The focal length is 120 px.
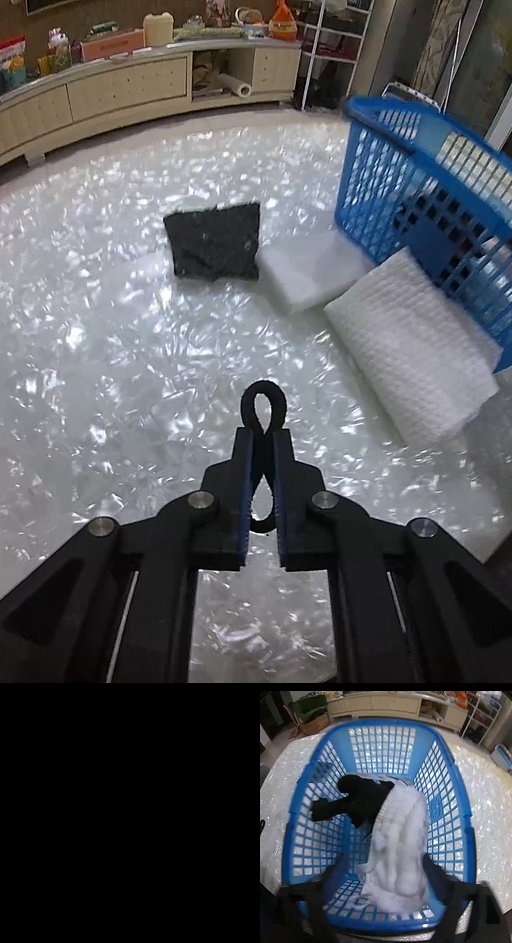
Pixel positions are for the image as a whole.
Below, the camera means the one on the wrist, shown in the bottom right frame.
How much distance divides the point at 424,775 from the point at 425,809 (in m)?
0.077

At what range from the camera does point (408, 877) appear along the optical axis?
107 millimetres

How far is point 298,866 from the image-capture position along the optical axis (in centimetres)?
8.9

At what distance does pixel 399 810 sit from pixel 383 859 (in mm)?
65

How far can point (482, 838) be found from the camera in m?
0.217

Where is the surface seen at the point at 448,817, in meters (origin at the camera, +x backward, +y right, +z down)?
(-0.125, 0.073, -0.001)

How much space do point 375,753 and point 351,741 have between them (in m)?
0.055

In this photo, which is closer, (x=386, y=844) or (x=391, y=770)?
(x=386, y=844)

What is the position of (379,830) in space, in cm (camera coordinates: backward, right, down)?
(-14.5, -0.8, 1.7)

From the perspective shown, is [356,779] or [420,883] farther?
[356,779]

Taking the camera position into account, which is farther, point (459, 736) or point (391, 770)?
point (459, 736)

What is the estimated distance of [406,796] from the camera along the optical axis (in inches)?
6.39

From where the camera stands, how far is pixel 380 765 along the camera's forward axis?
9.15 inches

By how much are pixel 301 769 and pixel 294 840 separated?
1.029 ft

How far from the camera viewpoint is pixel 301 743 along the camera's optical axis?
13.23 inches

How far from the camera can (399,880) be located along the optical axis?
10.9cm

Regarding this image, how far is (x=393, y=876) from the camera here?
114 mm
